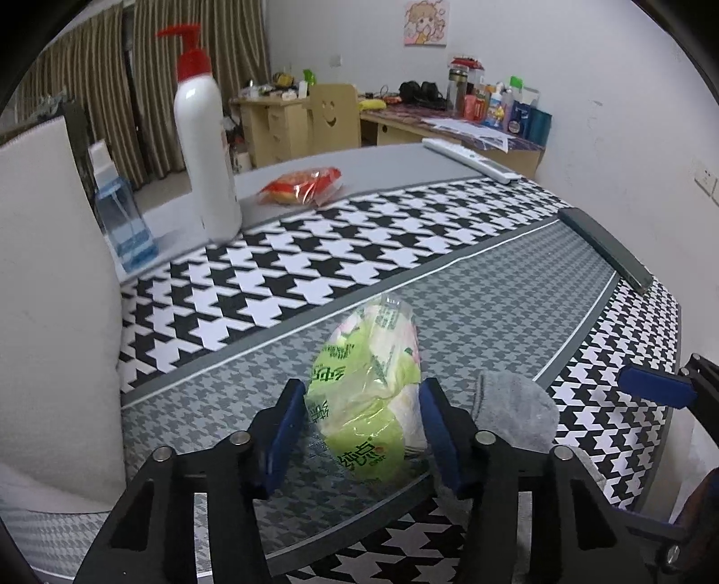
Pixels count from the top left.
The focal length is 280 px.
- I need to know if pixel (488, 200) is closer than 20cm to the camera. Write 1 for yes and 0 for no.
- 0
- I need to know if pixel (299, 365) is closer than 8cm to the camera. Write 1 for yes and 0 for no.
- 0
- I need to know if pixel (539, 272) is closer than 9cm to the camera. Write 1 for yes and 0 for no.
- 0
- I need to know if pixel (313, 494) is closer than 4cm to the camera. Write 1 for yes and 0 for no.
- 0
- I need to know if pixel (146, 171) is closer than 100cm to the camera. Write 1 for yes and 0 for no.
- 0
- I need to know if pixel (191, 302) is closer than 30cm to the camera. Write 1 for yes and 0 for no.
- 1
